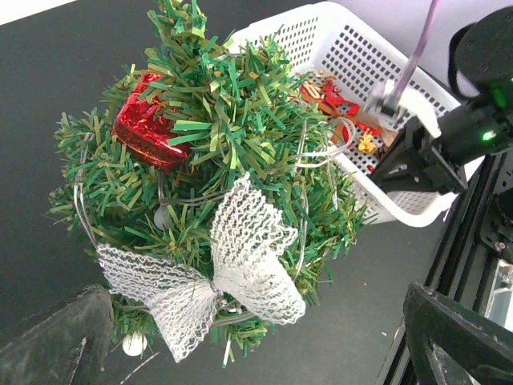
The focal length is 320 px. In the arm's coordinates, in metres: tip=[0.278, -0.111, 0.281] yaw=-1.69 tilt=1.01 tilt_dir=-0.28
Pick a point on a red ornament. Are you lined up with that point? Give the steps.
Red ornament: pixel (145, 132)
Spot straight below the gripper: (227, 331)
Offset right in the picture: about -0.048 m
Offset up in the picture: about 0.074 m
Picture right, in the arm's axes = (cos(yaw), sin(yaw)) = (cos(-1.69), sin(-1.69)) = (-0.119, -0.993)
Picture up, in the arm's axes = (-sin(yaw), cos(yaw)) = (0.993, -0.119)
Move = offset right * picture right + offset up * picture up = -0.048 * (-0.119, -0.993) + 0.074 * (0.993, -0.119) = (0.079, 0.039) m
Target = tip + move = (0.278, -0.111) + (0.079, 0.039) = (0.357, -0.072) m
Length of the move = sqrt(0.079^2 + 0.039^2) = 0.088 m
Lined up (within 0.02 m)? 0.088 >= 0.02, so no
